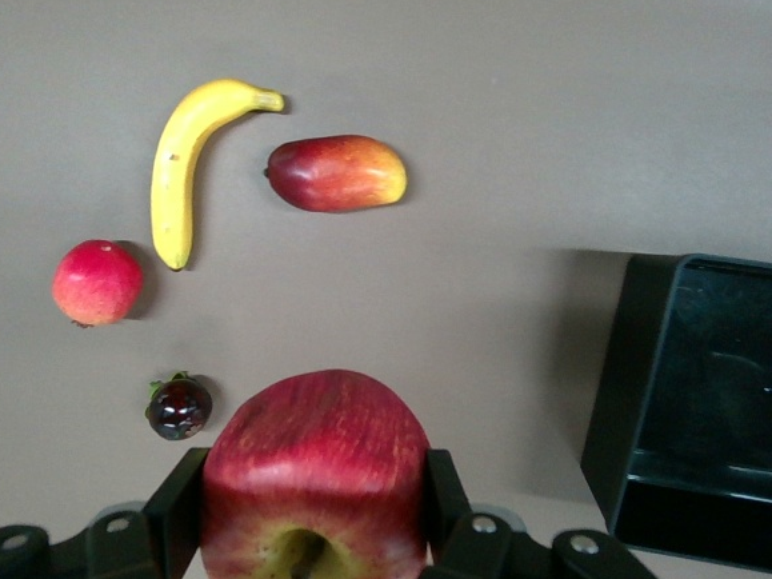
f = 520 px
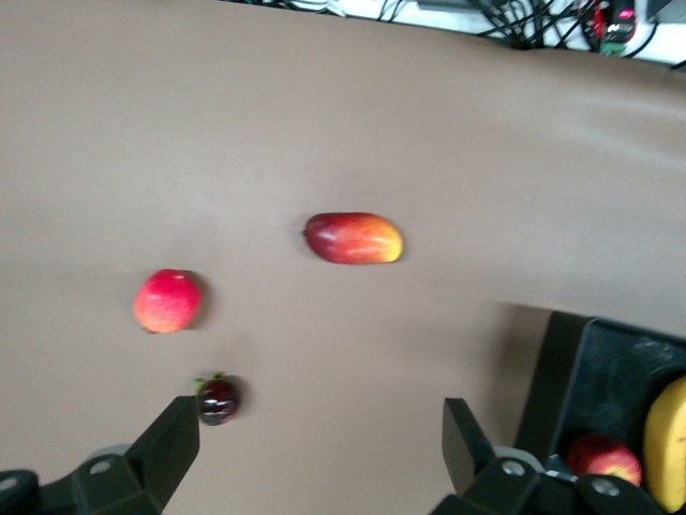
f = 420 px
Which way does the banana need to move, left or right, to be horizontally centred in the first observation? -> right
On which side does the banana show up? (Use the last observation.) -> right
